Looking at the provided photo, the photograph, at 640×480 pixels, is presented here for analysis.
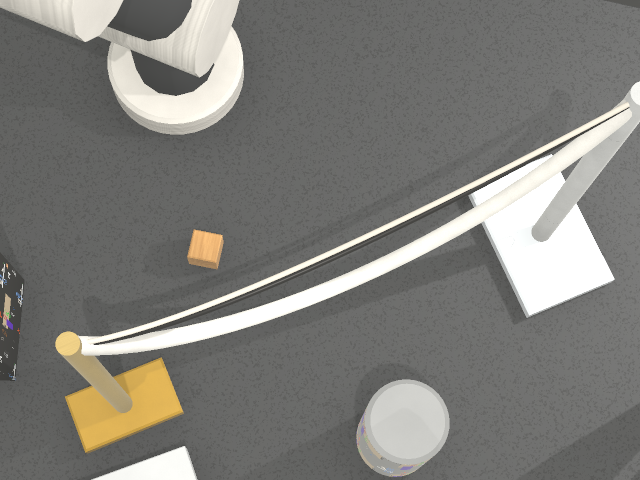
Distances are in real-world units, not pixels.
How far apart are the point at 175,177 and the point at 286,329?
17.5cm

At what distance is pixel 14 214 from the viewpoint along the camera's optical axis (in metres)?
1.086

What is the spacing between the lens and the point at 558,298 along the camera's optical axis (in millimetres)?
1064

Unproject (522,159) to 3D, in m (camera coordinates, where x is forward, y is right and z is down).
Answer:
(0.800, 0.135, -0.054)

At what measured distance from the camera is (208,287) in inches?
42.24

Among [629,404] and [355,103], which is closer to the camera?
[629,404]

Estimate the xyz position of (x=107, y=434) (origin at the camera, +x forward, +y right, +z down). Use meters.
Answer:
(1.020, -0.181, 0.166)

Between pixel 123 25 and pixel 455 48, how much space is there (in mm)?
399

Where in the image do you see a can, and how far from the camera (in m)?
[402,428], 0.922 m

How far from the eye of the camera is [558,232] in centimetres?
108.1

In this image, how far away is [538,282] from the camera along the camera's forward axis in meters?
1.067

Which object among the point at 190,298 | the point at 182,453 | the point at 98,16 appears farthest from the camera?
the point at 190,298

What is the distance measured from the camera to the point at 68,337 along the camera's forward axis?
2.506 ft

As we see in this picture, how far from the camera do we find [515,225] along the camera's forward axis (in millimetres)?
1081

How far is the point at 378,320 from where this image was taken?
106.9 cm

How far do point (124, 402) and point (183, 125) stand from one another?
10.28 inches

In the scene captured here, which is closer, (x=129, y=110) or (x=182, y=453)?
(x=182, y=453)

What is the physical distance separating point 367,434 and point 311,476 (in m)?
0.127
